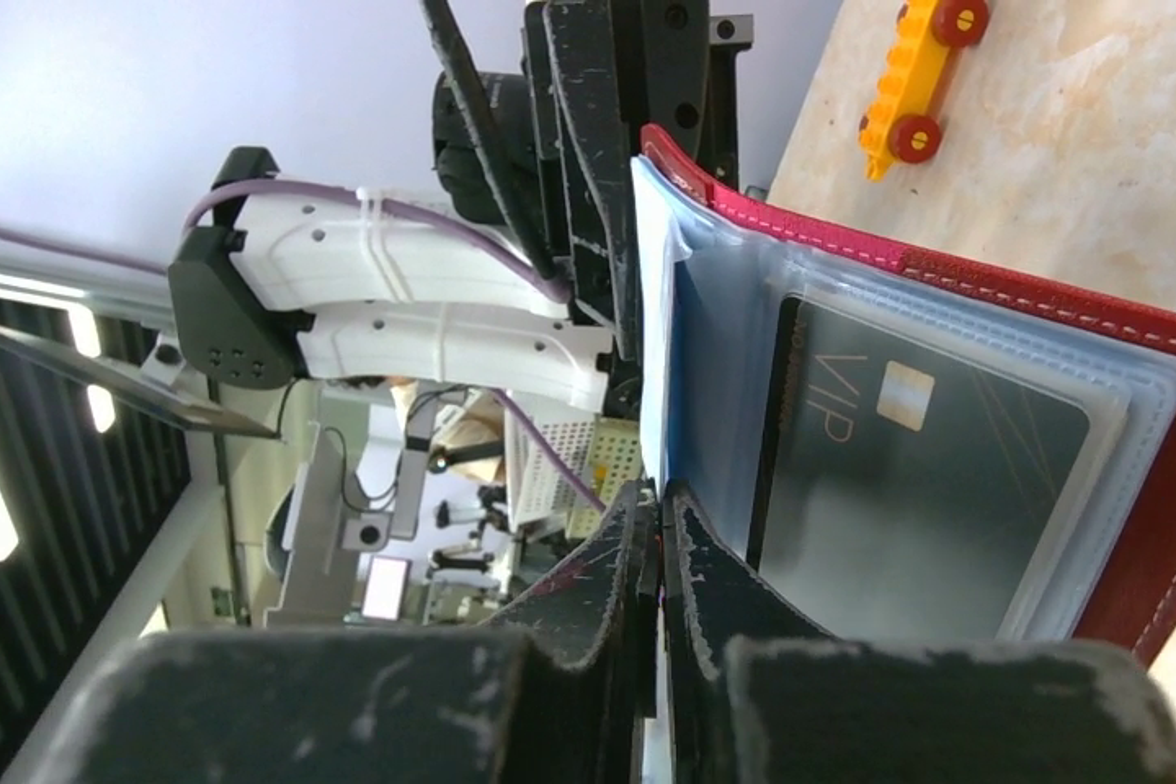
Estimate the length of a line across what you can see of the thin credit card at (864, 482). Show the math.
Real span ≈ 5.6 cm
Edges: (763, 444), (1036, 547)
Apparent span = √((1036 − 763)² + (547 − 444)²) = 292 px
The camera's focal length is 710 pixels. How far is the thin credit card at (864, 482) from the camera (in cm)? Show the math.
Distance from the camera = focal length × real span / apparent span = 710 × 5.6 / 292 = 13.6 cm
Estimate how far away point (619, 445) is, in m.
0.969
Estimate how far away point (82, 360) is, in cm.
68.9
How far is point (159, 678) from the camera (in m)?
0.032
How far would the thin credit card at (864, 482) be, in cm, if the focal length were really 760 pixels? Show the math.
Distance from the camera = focal length × real span / apparent span = 760 × 5.6 / 292 = 14.6 cm
